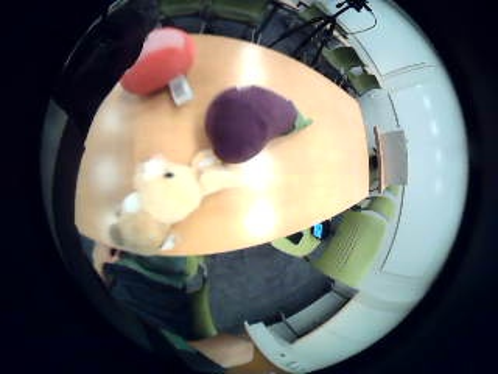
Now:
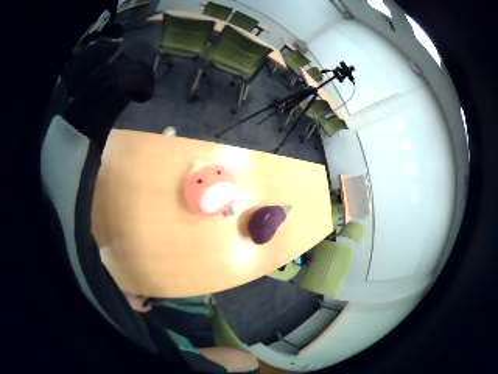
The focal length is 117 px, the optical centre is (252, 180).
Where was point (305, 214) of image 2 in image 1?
[342, 139]
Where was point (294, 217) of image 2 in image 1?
[324, 132]
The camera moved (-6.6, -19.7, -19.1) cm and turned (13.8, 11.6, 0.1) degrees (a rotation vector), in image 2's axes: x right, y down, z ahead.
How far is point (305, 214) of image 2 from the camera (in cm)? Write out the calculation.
In image 1: (342, 139)
Lens distortion: too large to triangulate
Estimated depth ≈ 50.3 cm
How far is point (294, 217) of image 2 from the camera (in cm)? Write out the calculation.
In image 1: (324, 132)
Lens distortion: too large to triangulate
Estimated depth ≈ 45.4 cm
